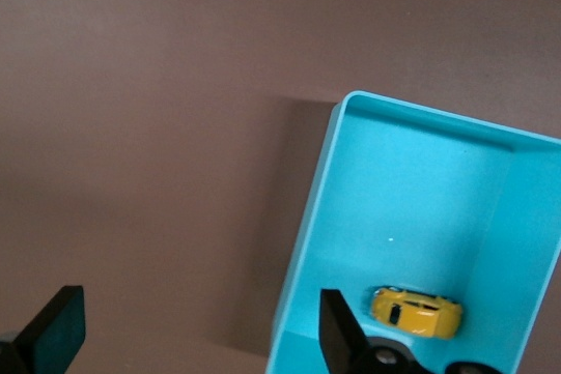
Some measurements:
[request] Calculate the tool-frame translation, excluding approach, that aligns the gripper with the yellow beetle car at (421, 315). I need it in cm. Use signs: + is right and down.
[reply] (23.8, 16.8)
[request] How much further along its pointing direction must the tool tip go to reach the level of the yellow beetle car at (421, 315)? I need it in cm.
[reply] 28.7
